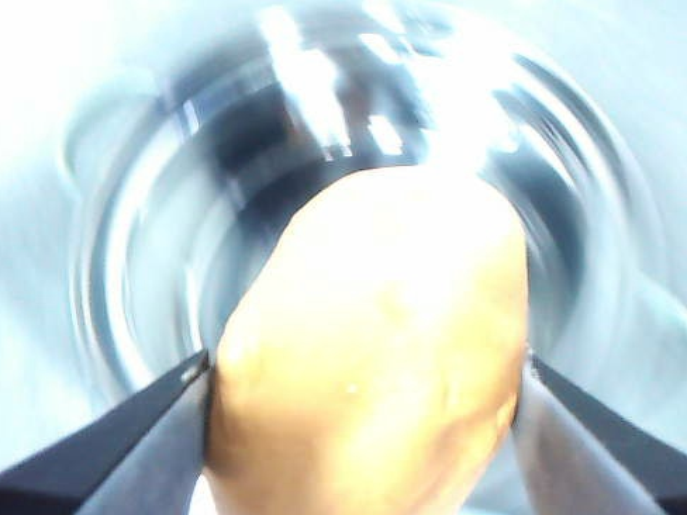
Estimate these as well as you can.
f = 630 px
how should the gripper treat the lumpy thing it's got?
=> keep a firm, even grip from both sides so the rounded shape doesn't slip out.
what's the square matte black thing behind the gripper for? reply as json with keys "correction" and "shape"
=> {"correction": "the thing behind the gripper isn't square or matte, it's shiny and silvery", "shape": "round"}
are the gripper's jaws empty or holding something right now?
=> holding something
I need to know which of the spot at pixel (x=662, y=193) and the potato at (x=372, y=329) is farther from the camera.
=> spot at pixel (x=662, y=193)
